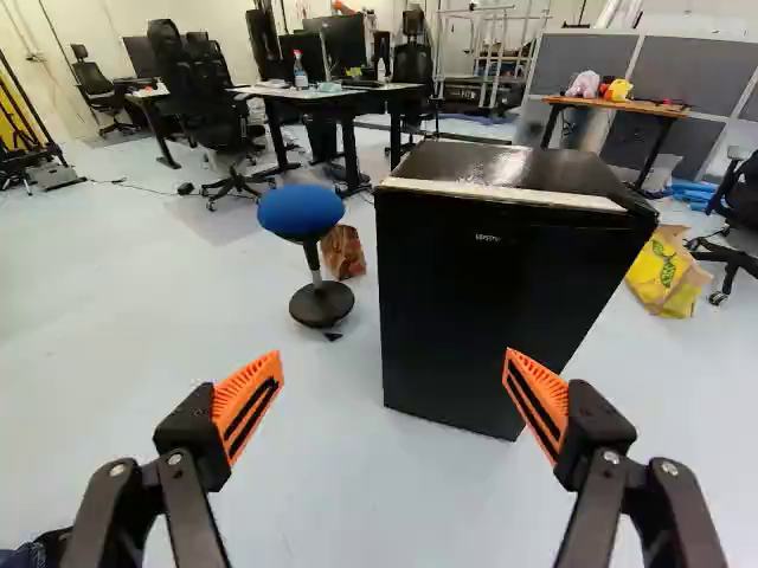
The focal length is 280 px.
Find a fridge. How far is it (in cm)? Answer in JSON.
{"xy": [490, 283], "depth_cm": 56.9}
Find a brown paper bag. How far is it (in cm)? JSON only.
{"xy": [344, 251], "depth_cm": 147.0}
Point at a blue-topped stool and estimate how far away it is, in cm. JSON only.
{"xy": [300, 213], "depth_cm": 93.5}
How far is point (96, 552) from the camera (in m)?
0.075
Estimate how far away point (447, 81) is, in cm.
486.2
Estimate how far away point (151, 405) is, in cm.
103.8
